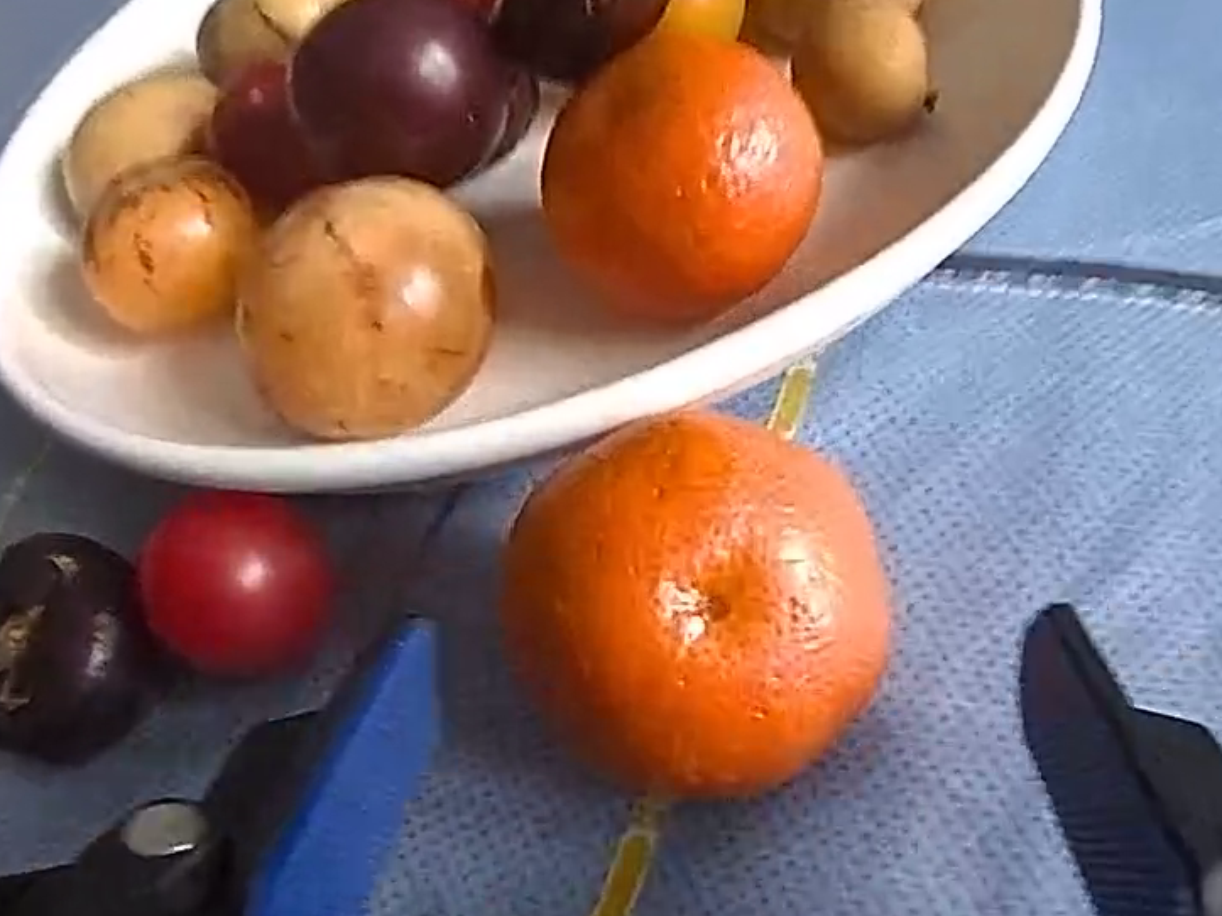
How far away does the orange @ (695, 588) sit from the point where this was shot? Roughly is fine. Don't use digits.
Four inches.
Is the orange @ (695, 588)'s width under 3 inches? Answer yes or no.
Yes.
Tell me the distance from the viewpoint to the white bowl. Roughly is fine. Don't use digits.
Eight inches.
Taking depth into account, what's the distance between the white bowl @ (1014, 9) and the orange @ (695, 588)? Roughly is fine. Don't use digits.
Six inches.
